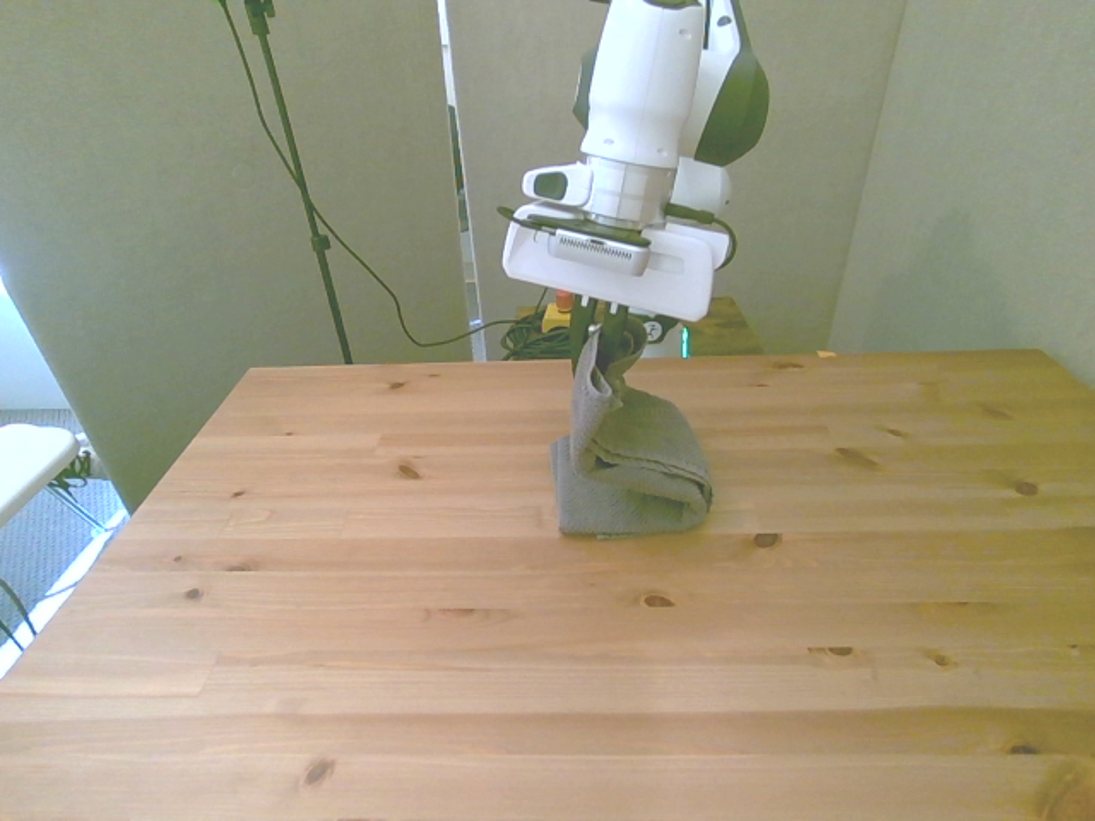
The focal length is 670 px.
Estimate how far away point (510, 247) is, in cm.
63.5
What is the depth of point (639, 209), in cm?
57.1
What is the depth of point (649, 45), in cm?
51.7
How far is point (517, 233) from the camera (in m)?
0.63
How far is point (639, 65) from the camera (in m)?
0.52
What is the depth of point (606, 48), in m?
0.54
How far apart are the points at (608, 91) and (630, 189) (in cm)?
7.8
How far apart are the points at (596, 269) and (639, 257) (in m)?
0.04
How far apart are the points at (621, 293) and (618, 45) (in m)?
0.20
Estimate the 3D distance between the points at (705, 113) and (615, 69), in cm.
12.0
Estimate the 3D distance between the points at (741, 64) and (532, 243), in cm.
25.0
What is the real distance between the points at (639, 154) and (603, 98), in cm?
5.4
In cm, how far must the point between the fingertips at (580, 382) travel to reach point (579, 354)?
3.4
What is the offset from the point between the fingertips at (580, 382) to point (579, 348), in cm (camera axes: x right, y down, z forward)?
-0.3, -3.3, -2.5
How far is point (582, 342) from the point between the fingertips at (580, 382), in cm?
4.7
